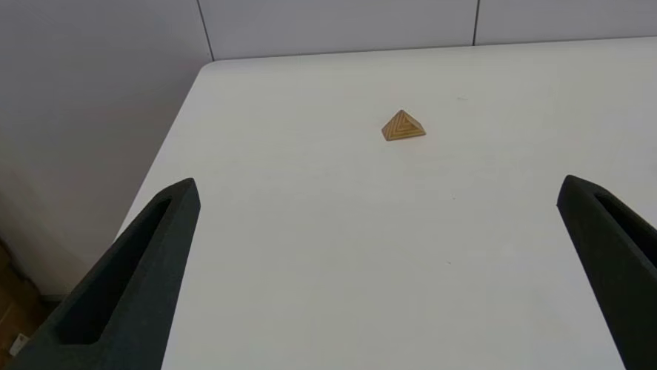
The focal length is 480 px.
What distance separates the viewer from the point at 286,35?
734 millimetres

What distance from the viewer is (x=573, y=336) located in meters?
0.342

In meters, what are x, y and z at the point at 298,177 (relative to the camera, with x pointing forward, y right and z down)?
(0.517, -0.032, -0.007)

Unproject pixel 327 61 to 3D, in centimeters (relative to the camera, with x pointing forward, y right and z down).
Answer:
(72.6, -0.1, -18.3)

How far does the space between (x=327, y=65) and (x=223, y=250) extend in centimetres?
37.0

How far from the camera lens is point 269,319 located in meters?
0.380

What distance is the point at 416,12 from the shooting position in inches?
27.61

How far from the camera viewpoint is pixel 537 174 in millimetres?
487

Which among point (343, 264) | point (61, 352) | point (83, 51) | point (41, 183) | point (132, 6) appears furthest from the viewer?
point (41, 183)

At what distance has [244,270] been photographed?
42.2 cm

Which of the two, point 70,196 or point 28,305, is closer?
point 70,196

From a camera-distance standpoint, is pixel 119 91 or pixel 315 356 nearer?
pixel 315 356

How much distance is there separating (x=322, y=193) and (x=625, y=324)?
1.336 ft

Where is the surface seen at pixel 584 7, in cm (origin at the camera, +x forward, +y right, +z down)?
(68.3, 37.0, -25.6)

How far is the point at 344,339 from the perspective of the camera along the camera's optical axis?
35.9 cm

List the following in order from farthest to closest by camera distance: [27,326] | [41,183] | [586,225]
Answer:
[27,326]
[41,183]
[586,225]

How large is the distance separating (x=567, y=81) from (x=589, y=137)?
0.420 ft

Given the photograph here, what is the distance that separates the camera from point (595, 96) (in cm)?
59.1

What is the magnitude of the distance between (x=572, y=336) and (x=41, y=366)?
0.363 m

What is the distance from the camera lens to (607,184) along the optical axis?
1.527 ft

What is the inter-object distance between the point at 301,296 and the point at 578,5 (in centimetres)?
59.2

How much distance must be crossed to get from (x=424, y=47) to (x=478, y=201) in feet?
1.158

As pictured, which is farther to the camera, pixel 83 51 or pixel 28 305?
pixel 28 305
